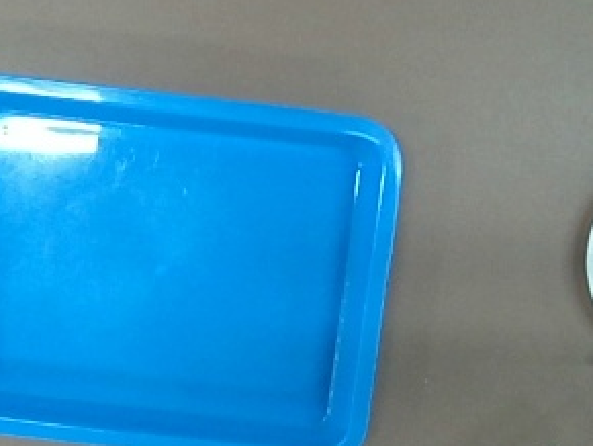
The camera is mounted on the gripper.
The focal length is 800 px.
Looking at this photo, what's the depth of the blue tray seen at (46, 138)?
22.8 in.
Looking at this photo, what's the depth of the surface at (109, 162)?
23.2 in.
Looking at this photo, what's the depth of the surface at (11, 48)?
22.5 in.
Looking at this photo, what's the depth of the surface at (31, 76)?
22.7 in.
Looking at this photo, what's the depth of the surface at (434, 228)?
25.0 in.
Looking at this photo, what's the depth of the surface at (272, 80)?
23.9 in.
